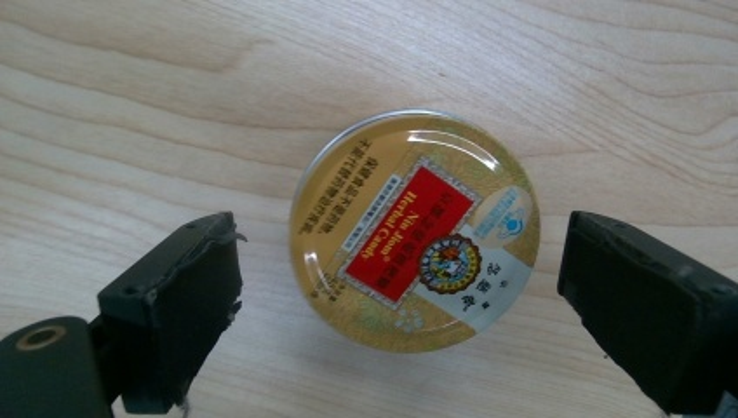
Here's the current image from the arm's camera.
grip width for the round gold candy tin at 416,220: 68 millimeters
